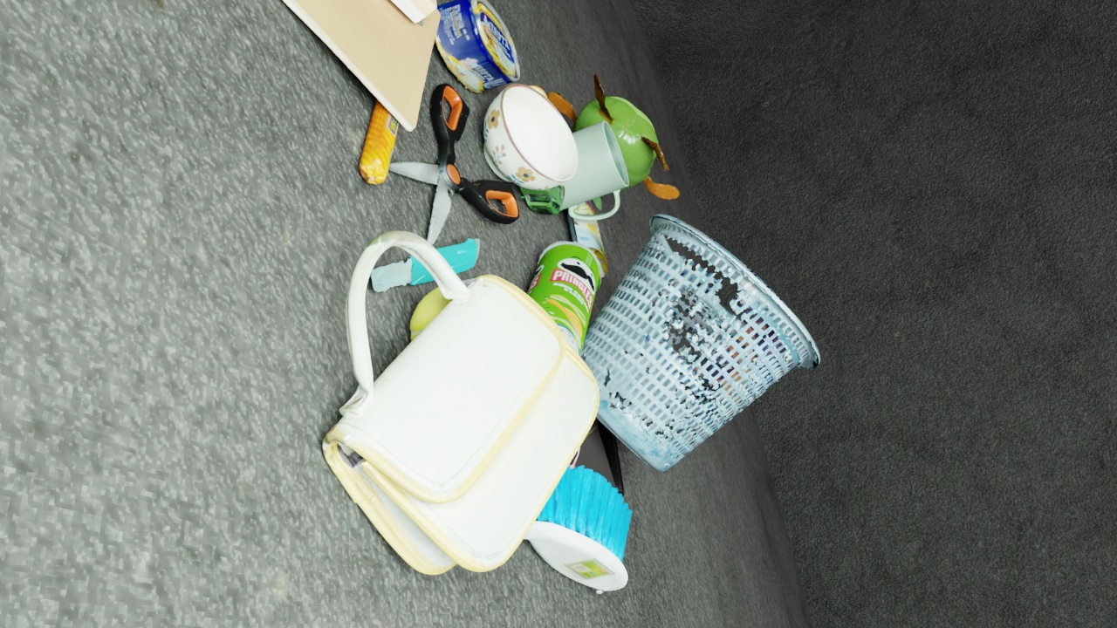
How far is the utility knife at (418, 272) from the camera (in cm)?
61.4
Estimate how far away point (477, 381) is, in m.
0.44
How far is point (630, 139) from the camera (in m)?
1.05
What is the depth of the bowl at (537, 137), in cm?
84.4
